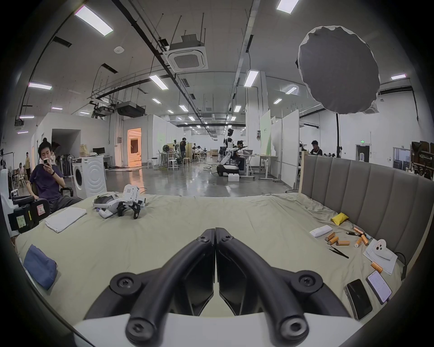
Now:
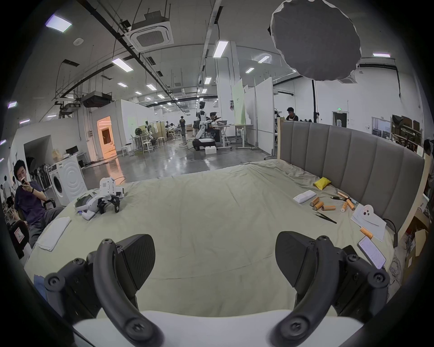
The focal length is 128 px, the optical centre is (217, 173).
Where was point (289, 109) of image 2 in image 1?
[313, 142]
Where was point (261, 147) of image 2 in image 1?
[283, 180]
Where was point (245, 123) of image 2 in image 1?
[270, 155]
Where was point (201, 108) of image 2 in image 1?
[229, 135]
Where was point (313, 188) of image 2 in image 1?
[330, 223]
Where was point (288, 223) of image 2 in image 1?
[301, 254]
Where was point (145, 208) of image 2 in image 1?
[164, 221]
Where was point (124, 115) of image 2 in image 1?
[155, 130]
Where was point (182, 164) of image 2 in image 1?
[203, 187]
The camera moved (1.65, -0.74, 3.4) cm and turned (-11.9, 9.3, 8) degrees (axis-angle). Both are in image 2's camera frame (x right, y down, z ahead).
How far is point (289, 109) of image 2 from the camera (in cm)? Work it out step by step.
In image 1: (313, 142)
Lens distortion: too large to triangulate
Estimated depth ≈ 329.7 cm
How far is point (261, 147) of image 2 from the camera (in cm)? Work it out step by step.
In image 1: (283, 180)
Lens distortion: too large to triangulate
Estimated depth ≈ 322.3 cm
